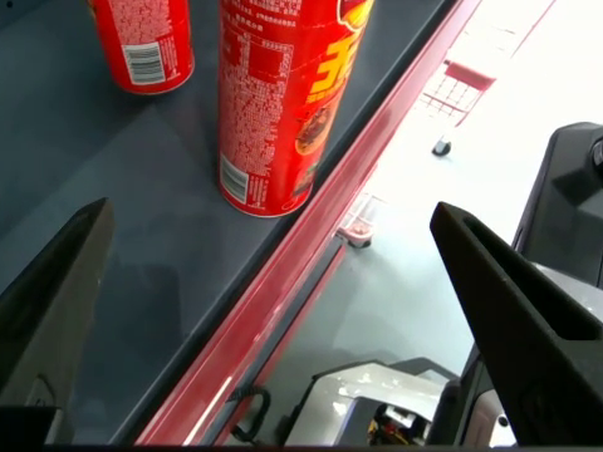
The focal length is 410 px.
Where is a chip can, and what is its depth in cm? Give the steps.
Location: (142, 25)
Opposite edges: (103, 47), (190, 47)
Span in pixels = 190 - 103 = 87 px
Real span ≈ 5.8 cm
Distance from the camera = focal length · real span / span in pixels = 410 · 5.8 / 87 = 27.3 cm
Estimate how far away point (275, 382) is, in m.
1.138
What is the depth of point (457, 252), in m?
0.115
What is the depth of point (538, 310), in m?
0.091
